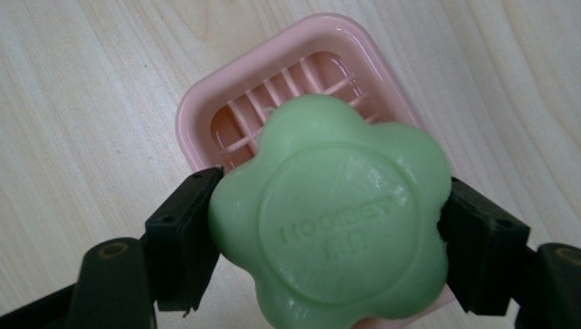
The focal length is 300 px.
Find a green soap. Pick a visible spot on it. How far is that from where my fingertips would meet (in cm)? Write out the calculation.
Where the fingertips would meet: at (313, 181), depth ≈ 11.2 cm
Green soap: at (325, 209), depth ≈ 6.7 cm
Ahead = object depth - fingertip depth = 6.7 - 11.2 = -4.5 cm
Right of the fingertips ≈ -0.1 cm
Down from the fingertips ≈ 0.4 cm
Distance = √(ahead² + right² + down²) = √((-4.5)² + (-0.1)² + 0.4²) = 4.5 cm
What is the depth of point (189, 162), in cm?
11.6
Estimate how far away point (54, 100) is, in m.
0.15
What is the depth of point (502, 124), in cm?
14.0
